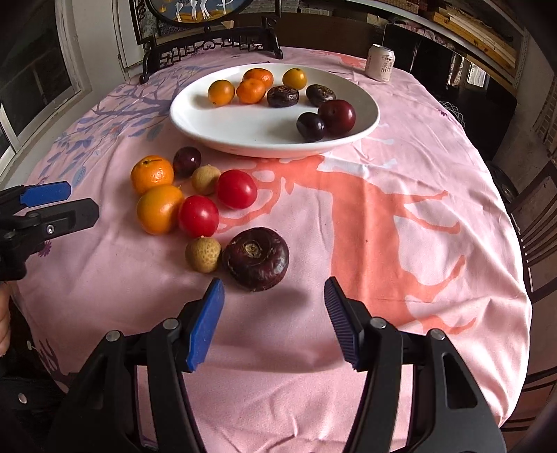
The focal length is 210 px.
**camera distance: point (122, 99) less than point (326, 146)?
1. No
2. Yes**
1.

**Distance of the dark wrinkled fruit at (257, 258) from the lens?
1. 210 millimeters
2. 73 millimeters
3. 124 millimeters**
3.

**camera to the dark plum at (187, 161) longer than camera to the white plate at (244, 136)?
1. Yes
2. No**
2.

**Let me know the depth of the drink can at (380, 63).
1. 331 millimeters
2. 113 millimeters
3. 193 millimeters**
1.

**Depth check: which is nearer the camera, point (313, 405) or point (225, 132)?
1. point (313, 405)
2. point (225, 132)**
1.

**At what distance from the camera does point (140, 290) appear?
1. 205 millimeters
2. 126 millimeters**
2.

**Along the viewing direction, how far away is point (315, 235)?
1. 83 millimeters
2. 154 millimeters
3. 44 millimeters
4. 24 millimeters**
2.

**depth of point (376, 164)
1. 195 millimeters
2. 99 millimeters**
1.

